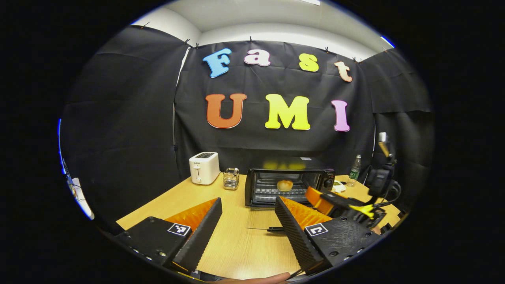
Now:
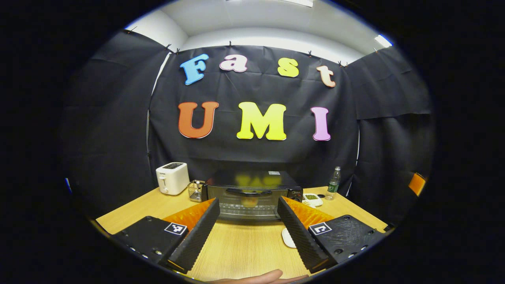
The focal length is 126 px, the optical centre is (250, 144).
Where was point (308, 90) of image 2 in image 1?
[328, 84]
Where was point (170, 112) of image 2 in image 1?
[196, 104]
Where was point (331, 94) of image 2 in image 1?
[349, 88]
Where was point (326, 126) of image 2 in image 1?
[345, 117]
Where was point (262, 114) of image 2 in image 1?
[288, 106]
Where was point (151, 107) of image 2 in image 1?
[177, 99]
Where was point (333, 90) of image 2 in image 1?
[350, 84]
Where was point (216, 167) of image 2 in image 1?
[245, 155]
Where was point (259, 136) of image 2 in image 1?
[286, 126]
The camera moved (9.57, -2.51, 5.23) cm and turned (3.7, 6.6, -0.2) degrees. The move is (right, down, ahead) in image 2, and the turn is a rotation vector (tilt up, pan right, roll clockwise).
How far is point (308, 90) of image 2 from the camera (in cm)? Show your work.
Same point in image 1: (328, 84)
Lens distortion: too large to triangulate
Estimated depth ≈ 84.7 cm
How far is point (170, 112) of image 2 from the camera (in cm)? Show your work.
Same point in image 1: (196, 104)
Lens distortion: too large to triangulate
Estimated depth ≈ 78.0 cm
